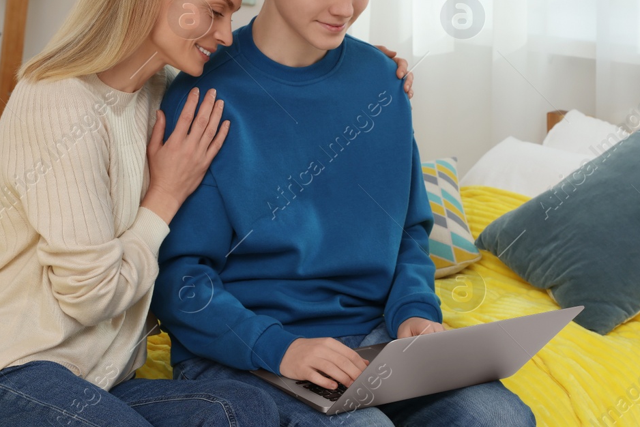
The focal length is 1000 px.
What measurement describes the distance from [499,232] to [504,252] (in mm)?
39

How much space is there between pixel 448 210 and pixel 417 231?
0.38 m

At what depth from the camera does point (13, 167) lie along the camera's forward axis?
1239mm

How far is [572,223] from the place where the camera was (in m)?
1.76

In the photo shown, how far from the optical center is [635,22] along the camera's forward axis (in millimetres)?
2069

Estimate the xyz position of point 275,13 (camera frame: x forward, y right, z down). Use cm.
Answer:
(144, -7, -29)

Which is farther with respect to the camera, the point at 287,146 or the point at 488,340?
the point at 287,146

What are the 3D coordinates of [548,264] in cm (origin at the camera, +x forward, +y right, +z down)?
(177, 40, 9)

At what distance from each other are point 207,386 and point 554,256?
77cm

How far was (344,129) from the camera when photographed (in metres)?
1.46

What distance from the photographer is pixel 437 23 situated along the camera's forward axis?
8.17 feet

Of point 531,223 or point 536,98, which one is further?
point 536,98

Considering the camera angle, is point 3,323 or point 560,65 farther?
point 560,65

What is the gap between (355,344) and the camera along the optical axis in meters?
1.45

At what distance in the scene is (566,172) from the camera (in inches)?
79.1

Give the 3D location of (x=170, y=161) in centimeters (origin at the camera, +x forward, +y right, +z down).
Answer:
(136, -20, -7)

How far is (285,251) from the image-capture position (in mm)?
1425

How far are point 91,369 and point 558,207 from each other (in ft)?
2.98

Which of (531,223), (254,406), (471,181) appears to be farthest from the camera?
(471,181)

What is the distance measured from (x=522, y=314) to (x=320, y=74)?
552 mm

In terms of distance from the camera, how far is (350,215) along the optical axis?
1.46 metres

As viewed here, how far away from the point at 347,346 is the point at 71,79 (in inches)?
20.8

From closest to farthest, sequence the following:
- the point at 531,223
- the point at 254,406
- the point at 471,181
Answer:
the point at 254,406, the point at 531,223, the point at 471,181
